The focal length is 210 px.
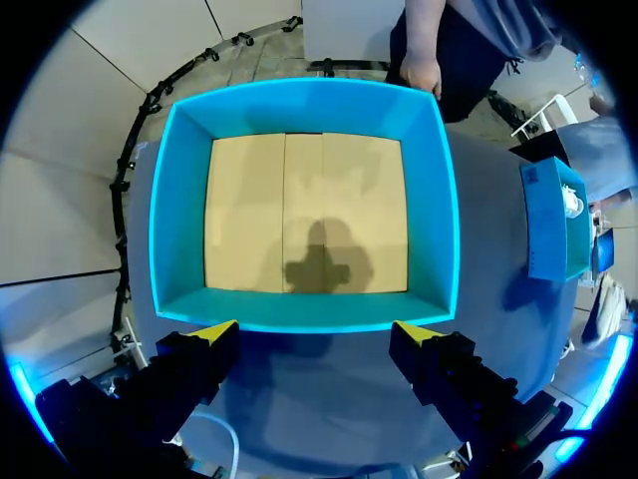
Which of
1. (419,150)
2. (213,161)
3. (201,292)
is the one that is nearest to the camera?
(419,150)

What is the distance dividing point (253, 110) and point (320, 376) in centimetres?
47.1

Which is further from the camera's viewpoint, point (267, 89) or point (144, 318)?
point (144, 318)

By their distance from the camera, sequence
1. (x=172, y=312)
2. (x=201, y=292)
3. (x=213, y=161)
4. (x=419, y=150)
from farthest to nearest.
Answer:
1. (x=213, y=161)
2. (x=201, y=292)
3. (x=419, y=150)
4. (x=172, y=312)

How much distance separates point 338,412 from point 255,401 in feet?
0.584

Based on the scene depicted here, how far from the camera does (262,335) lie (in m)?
0.343

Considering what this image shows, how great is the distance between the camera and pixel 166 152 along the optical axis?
0.213 metres

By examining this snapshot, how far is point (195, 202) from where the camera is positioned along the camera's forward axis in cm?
30.6

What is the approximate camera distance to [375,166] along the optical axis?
0.339 meters

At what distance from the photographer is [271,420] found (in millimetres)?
343

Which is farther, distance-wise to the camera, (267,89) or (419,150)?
(419,150)

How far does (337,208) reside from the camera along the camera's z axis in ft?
1.116

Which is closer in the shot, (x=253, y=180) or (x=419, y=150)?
(x=419, y=150)

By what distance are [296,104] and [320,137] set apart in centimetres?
9.2

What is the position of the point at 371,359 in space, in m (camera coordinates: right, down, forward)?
(0.102, 0.216, 0.344)

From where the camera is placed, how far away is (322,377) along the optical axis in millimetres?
343

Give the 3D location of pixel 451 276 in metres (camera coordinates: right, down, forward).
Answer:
(0.158, 0.038, 0.210)

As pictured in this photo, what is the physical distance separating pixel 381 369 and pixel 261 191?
0.398 m

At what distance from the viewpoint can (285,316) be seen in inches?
9.15

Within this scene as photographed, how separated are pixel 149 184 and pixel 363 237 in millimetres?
464

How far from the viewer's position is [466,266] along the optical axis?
34.5 cm

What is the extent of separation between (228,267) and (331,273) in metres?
0.175

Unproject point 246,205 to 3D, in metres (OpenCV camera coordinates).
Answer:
(-0.118, -0.067, 0.339)
